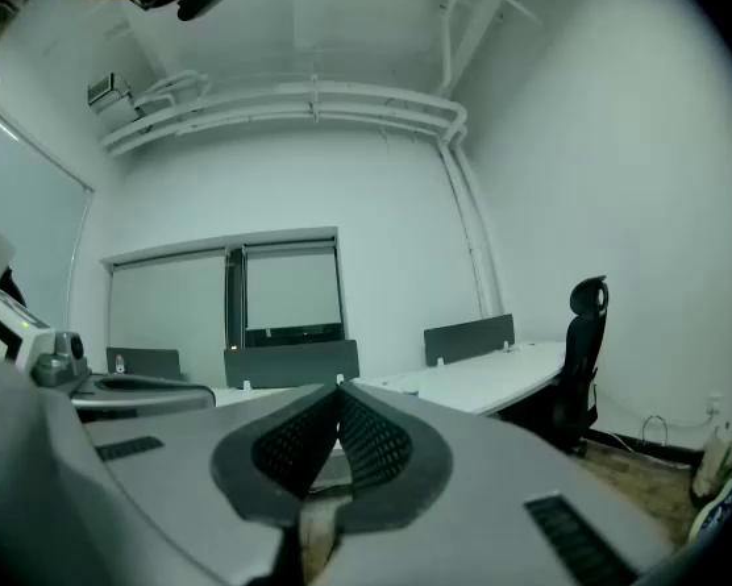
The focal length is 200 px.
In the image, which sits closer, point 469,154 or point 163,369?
point 163,369

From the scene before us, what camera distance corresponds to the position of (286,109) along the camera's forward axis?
1164 millimetres

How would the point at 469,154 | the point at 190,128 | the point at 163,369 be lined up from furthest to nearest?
the point at 469,154
the point at 190,128
the point at 163,369

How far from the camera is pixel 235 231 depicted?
1188 millimetres

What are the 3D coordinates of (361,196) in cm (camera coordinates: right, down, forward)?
(-2.4, -73.8, 144.4)

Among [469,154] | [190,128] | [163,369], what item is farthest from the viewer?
[469,154]

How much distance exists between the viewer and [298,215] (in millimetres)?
1310

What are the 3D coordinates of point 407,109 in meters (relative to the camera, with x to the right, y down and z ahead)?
(0.418, -1.611, 1.397)

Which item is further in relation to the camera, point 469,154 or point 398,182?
point 469,154

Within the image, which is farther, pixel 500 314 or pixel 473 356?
pixel 500 314

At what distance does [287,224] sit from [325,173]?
0.551 m

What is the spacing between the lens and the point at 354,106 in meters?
1.281

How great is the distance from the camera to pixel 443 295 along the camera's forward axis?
144.7 cm

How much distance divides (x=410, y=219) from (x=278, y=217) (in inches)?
38.94

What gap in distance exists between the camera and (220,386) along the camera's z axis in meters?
1.121

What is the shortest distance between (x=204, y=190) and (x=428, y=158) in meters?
2.015

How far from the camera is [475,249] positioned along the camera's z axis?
1.518 meters

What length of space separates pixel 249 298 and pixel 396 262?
1107mm

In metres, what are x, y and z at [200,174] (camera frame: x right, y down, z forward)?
(-1.365, -1.014, 1.187)

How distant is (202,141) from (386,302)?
225.3cm

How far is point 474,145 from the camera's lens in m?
1.624

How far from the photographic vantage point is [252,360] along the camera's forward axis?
3.333 ft

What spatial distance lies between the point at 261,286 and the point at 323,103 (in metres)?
1.571
